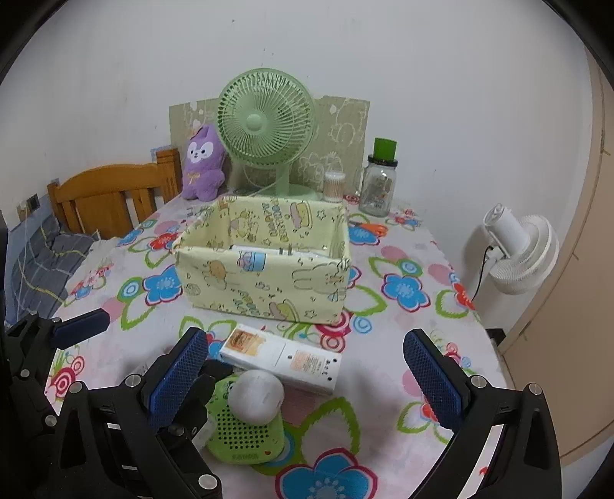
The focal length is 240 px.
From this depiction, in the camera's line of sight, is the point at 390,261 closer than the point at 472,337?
No

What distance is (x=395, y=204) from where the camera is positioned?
2.067 feet

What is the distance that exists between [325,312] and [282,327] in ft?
0.188

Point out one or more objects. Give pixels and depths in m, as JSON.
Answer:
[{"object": "white remote-like box", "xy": [284, 359], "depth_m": 0.221}, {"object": "green perforated speaker", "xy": [245, 433], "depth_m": 0.168}, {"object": "white egg-shaped case", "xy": [256, 395], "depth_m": 0.179}]

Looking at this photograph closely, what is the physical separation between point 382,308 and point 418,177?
49.9 cm

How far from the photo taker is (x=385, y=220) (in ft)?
1.776

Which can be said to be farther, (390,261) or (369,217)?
(369,217)

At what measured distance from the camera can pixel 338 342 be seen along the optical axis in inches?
10.39

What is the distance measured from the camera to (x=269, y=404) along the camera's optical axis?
17.3 cm

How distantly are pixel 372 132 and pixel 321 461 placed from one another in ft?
2.269

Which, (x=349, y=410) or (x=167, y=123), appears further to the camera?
(x=167, y=123)

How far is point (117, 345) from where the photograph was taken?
0.731ft

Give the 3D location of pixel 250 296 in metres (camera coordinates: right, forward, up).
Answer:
(-0.062, 0.258, -0.037)

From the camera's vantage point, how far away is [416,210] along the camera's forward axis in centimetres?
67.6

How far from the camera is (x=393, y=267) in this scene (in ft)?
1.268

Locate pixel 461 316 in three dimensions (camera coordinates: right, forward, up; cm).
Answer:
(23.6, 29.4, -8.1)

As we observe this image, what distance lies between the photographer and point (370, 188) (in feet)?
1.698

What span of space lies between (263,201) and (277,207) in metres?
0.023
